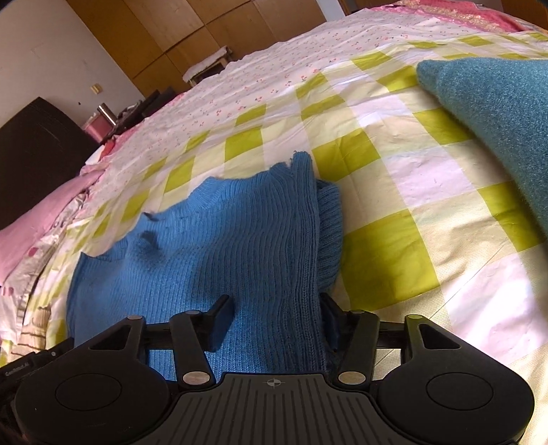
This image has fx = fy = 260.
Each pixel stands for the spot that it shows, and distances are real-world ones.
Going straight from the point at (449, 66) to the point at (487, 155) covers 82 mm.
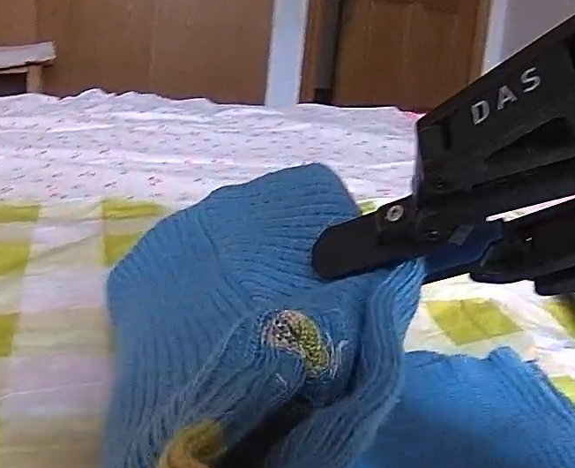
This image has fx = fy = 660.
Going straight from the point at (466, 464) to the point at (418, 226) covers 153 mm.
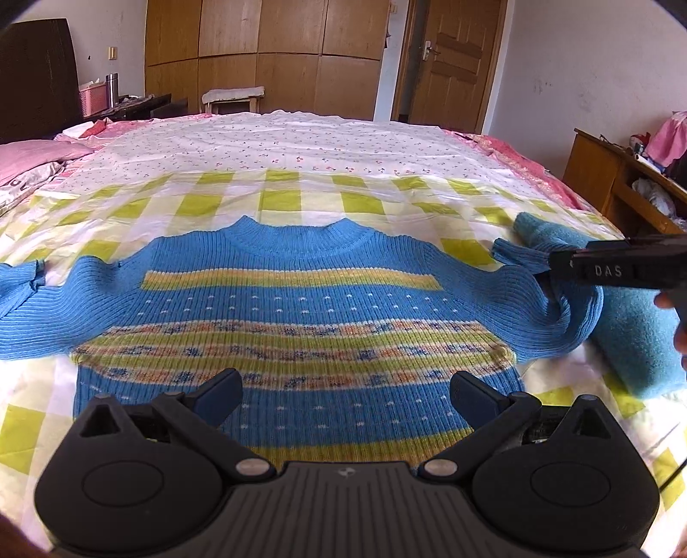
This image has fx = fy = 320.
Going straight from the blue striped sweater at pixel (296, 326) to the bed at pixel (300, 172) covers 376 mm.
